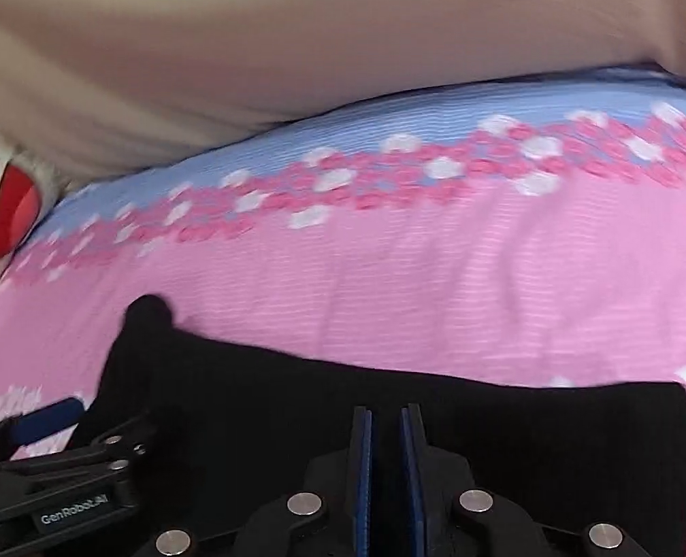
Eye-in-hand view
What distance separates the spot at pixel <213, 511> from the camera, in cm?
~15.7 centimeters.
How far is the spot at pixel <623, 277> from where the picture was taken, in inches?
~8.8 inches.
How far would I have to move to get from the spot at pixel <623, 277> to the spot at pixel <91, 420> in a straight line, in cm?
~34.9 centimeters.
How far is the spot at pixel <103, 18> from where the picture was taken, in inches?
~13.0 inches.
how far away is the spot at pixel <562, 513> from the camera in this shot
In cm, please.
~10.8 centimeters.
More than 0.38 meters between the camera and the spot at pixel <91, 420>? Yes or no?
No.
